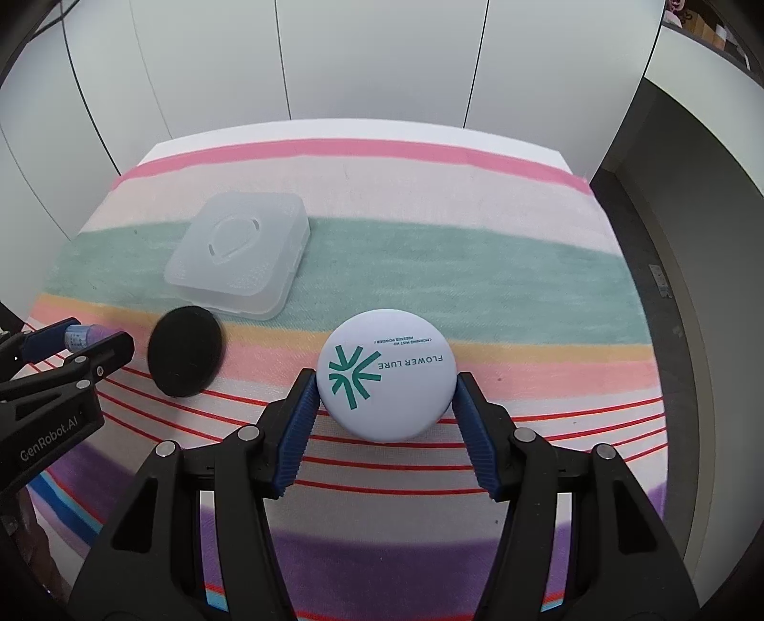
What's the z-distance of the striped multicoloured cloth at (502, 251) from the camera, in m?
approx. 0.188 m
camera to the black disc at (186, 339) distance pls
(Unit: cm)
approx. 13.8 cm
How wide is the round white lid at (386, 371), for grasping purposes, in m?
approx. 0.053 m
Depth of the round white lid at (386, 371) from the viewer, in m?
approx. 0.108 m
